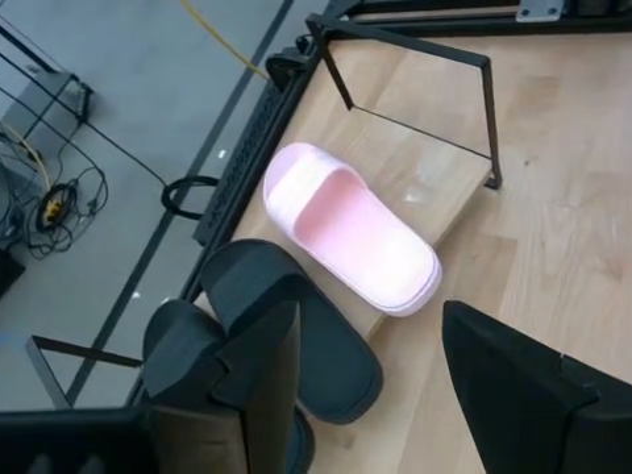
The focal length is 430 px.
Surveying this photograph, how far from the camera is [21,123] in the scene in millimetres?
2605

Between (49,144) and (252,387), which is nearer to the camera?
(252,387)

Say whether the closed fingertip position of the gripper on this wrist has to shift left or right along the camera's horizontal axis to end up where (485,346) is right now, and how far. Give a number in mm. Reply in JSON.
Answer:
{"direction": "right", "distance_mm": 18}

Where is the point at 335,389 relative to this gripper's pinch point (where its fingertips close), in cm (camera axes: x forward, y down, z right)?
(23.8, 10.4, 0.2)

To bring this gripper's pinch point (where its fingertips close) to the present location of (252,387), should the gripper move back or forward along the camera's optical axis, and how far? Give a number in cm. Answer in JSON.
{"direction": "back", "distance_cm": 4.4}

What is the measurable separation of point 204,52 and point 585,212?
238.2cm

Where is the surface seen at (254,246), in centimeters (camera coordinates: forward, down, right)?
(43.5, 1.0, -6.2)

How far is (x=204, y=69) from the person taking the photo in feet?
7.571

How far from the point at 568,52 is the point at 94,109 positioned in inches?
106.13

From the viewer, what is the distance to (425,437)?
15.04 inches

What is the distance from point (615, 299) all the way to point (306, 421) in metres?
0.295

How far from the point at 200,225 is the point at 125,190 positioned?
132.0 cm

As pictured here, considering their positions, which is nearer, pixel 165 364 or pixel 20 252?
pixel 165 364

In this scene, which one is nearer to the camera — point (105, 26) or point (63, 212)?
point (63, 212)

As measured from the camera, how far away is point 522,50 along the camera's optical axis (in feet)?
1.739

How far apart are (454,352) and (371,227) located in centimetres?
31.8

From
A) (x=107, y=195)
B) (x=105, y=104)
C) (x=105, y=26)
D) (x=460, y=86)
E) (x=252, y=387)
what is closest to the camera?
(x=252, y=387)

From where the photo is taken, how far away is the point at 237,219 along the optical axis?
0.593m

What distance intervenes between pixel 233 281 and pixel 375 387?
16.8cm

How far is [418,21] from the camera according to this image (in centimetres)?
60.7

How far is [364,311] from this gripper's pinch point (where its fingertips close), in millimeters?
295

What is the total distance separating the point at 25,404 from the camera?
1.765m

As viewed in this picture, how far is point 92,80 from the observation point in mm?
2741

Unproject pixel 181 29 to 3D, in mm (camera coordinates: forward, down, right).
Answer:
(2589, -1247, -810)

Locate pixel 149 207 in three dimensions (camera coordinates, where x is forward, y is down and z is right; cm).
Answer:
(199.4, -13.6, -76.8)

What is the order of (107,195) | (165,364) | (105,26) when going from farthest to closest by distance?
(105,26)
(107,195)
(165,364)

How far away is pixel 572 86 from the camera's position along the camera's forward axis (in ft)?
1.578
